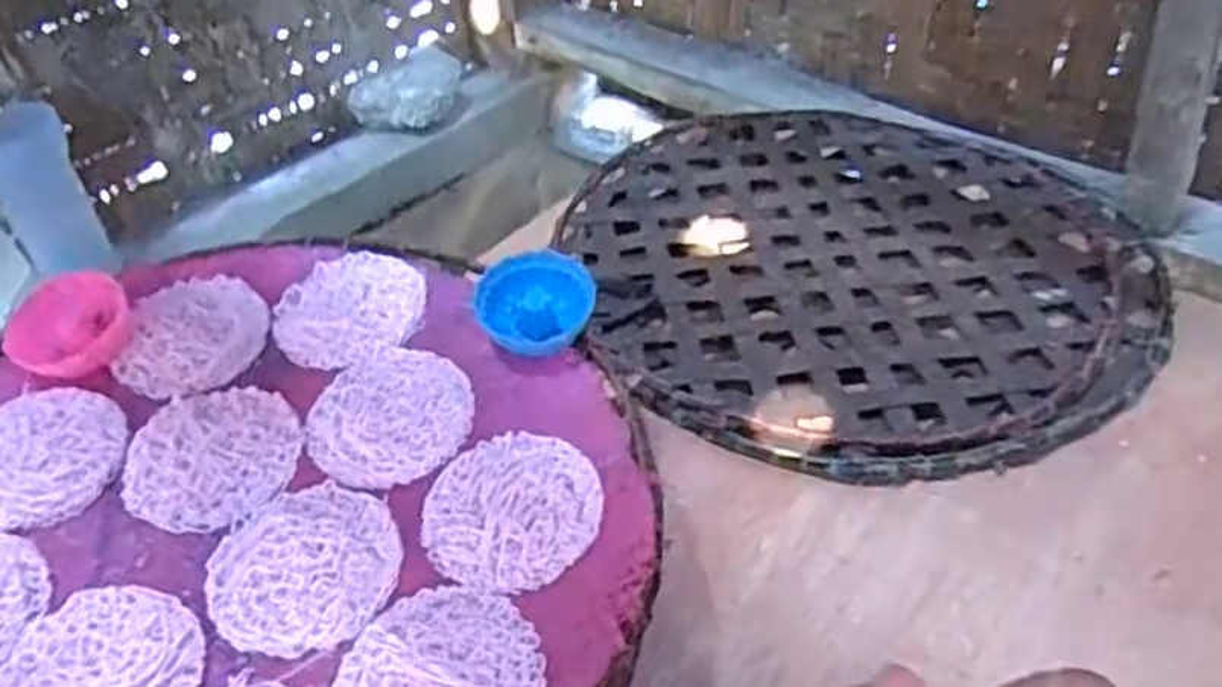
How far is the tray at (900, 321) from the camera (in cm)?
69.3
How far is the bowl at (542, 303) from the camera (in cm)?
51.4
